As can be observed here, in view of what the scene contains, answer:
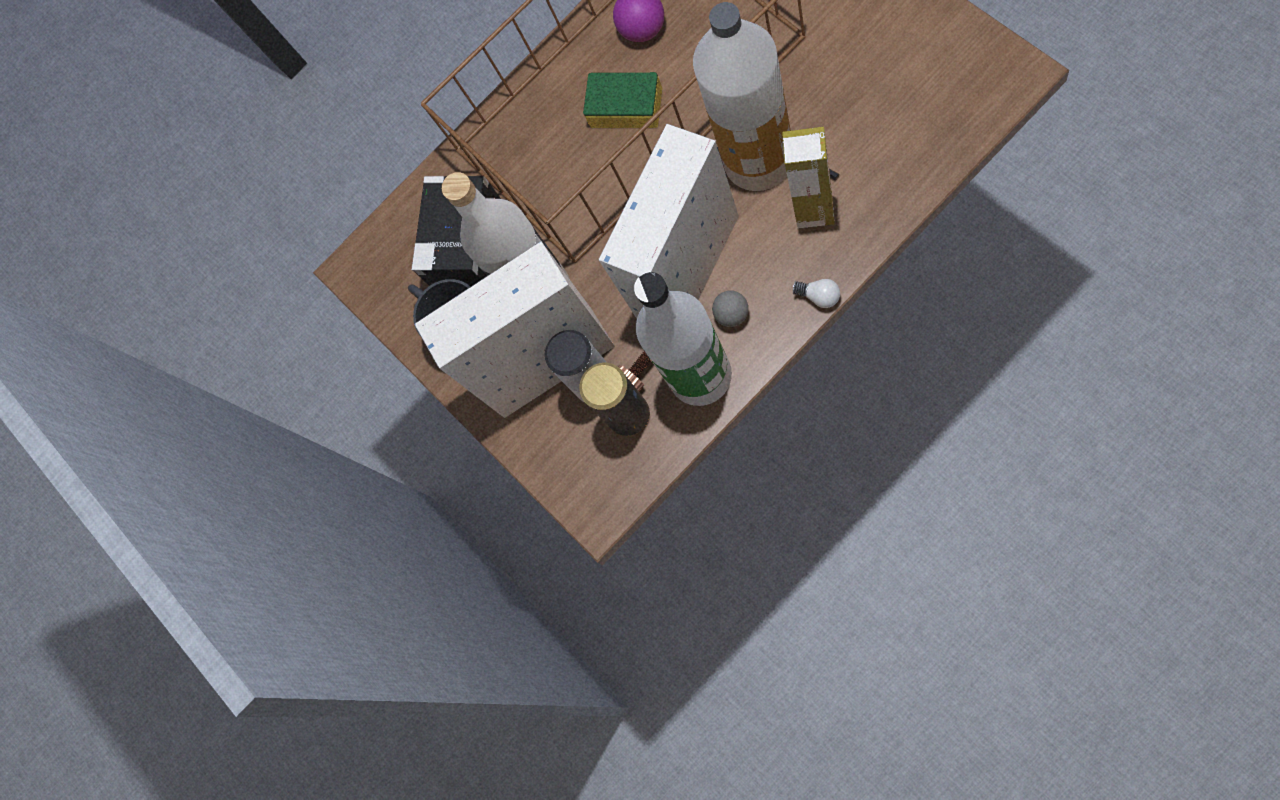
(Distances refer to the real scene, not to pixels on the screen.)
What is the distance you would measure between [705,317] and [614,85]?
0.419 m

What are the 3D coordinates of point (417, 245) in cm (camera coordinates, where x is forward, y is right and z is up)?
(143.2, -27.2, 18.9)

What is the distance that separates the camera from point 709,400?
1363 mm

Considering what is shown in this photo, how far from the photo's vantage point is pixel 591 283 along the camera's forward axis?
144.7 cm

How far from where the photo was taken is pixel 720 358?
1.294m

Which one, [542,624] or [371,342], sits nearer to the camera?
[542,624]

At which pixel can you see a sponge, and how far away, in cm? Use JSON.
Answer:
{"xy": [622, 99], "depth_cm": 146.0}

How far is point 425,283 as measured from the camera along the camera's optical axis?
4.902ft

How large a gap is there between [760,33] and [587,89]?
335mm

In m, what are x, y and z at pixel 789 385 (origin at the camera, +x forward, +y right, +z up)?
(2.226, 0.284, 0.028)

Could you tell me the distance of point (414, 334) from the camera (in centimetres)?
147.9

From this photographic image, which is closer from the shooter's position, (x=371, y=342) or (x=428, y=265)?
(x=428, y=265)

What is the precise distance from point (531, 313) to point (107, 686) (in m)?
1.626

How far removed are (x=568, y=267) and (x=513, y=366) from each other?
0.201 meters

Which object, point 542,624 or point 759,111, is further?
point 542,624

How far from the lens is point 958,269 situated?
221.6 centimetres

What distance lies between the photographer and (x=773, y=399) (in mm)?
2225

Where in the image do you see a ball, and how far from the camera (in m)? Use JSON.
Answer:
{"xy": [638, 19], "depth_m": 1.463}

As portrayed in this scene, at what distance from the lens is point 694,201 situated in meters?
1.256
